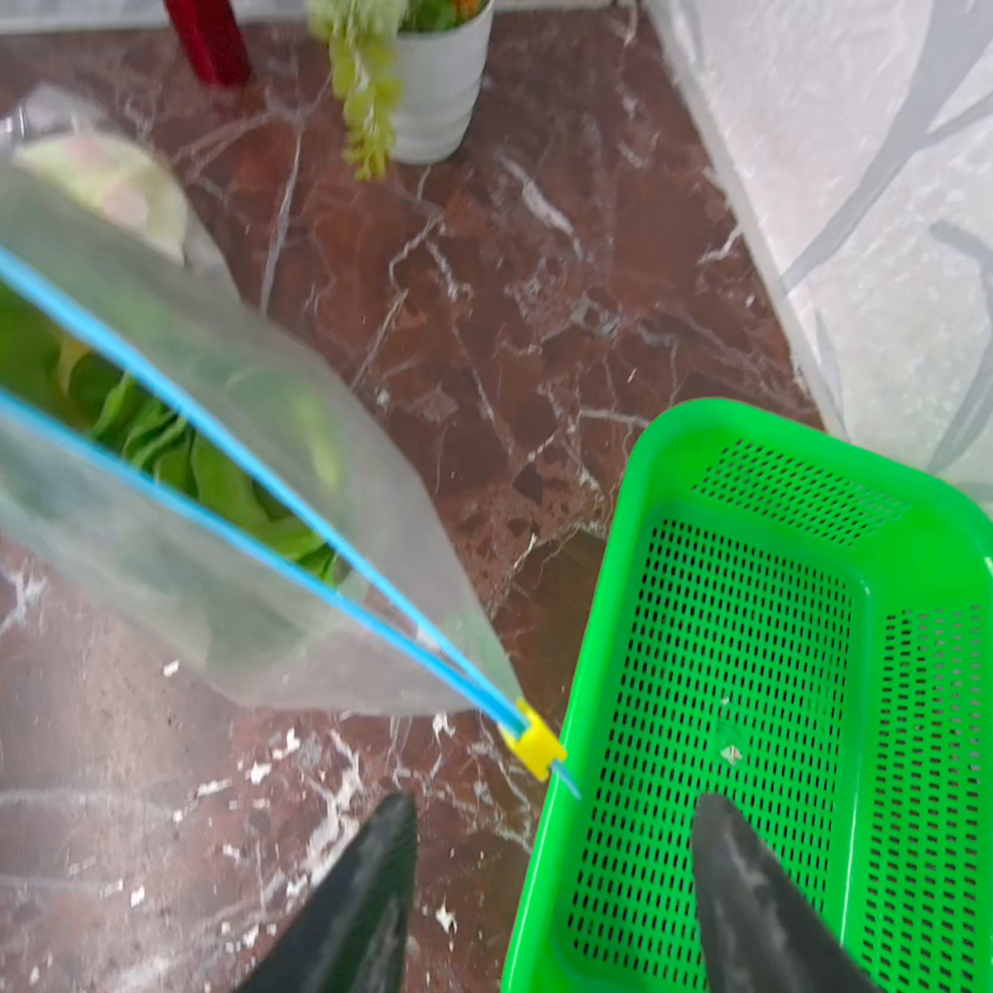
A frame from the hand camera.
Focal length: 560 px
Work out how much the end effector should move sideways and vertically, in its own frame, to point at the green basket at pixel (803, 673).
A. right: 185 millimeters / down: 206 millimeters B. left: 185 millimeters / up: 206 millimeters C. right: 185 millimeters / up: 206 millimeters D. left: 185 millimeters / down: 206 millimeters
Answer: A.
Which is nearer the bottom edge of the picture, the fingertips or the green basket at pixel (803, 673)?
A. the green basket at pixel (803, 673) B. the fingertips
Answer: B.
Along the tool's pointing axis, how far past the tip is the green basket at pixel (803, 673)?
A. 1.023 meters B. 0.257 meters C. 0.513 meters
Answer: B.
